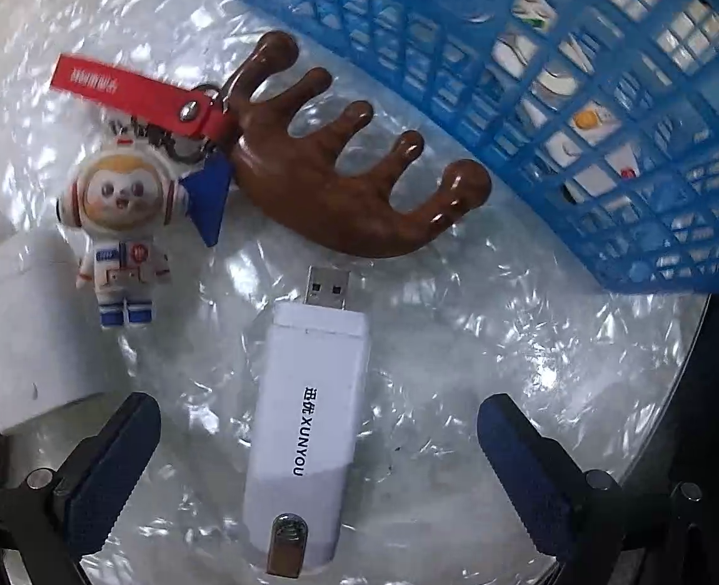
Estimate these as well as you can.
What's the distance between point (294, 256) and point (279, 284) in centimeters? Roughly is fine. Digits only.
=> 1
Please compute the straight-line distance between point (194, 567) and point (307, 19). Give it in centimeters. Roughly is fine. Digits only.
=> 20
depth of point (532, 345)
Give it in centimeters. Roughly is fine. Digits only.
=> 12
Does point (279, 284) lie beyond 4.8 centimetres of the camera? Write 1 for yes and 0 for no.
=> 1
